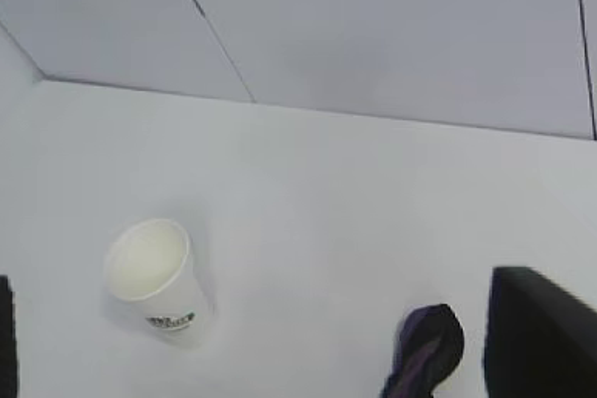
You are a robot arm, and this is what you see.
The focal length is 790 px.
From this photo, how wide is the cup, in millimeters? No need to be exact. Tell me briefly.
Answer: Best guess: 69 mm.
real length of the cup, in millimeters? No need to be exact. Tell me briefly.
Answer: 116 mm end to end.
